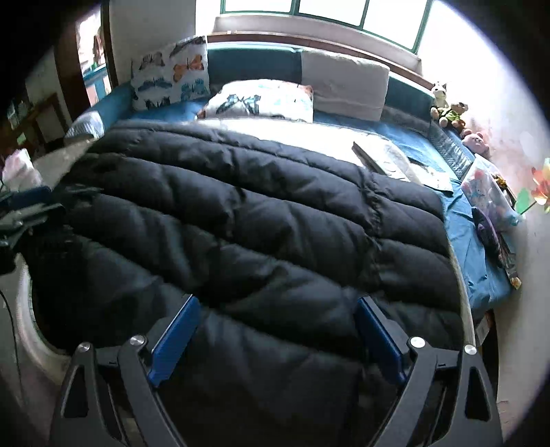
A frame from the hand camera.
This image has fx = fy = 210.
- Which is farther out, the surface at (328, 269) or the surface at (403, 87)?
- the surface at (403, 87)
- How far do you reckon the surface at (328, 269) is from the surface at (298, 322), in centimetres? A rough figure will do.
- roughly 4 cm
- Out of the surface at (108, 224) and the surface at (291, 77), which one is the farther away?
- the surface at (291, 77)
